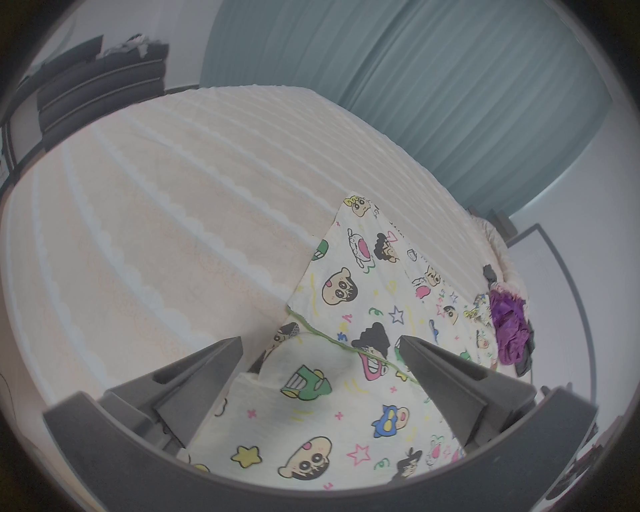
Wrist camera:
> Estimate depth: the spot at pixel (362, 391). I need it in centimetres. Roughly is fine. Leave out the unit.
14
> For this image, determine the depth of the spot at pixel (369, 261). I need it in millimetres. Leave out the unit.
231
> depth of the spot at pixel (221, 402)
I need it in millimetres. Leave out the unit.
91
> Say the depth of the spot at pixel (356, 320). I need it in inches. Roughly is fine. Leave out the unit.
7
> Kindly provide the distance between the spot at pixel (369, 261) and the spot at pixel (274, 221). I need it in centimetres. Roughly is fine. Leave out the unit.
13
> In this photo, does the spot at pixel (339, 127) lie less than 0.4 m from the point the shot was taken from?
No.
